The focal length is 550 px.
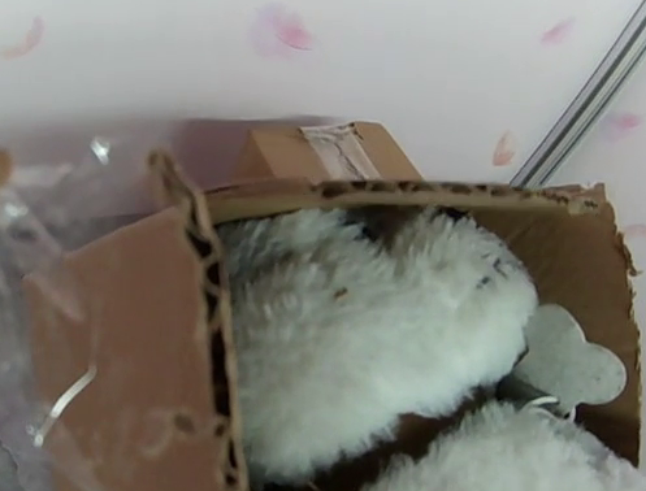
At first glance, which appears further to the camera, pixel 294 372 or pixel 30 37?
pixel 30 37

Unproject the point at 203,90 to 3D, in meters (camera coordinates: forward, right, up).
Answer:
(0.421, -0.093, 0.126)

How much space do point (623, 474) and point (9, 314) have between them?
41.6 centimetres

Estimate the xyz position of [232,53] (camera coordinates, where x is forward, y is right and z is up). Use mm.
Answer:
(406, -67, 151)

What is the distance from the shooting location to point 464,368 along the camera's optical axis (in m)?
0.13

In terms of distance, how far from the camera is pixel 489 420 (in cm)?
12.7

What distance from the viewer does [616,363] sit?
17.2 centimetres

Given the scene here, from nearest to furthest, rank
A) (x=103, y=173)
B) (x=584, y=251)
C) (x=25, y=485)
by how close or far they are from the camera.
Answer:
1. (x=584, y=251)
2. (x=25, y=485)
3. (x=103, y=173)

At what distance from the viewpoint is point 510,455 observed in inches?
4.59

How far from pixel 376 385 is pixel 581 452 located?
62 millimetres

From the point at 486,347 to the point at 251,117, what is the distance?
1.224 feet

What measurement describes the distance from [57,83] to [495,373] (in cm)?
35.0

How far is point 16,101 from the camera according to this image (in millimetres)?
342

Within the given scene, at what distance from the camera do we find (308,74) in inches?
18.02

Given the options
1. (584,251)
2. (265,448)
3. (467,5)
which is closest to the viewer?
(265,448)

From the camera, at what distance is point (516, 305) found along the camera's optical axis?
0.489 feet

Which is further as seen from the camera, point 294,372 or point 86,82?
point 86,82

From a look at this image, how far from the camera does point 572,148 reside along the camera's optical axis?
70.7 cm

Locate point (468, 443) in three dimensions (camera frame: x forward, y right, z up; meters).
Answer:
(0.119, 0.035, -0.045)

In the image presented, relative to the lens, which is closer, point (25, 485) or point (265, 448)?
point (265, 448)

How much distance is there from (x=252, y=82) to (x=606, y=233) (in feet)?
1.09

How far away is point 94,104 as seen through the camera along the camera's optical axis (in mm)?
382

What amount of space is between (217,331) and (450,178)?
665 millimetres
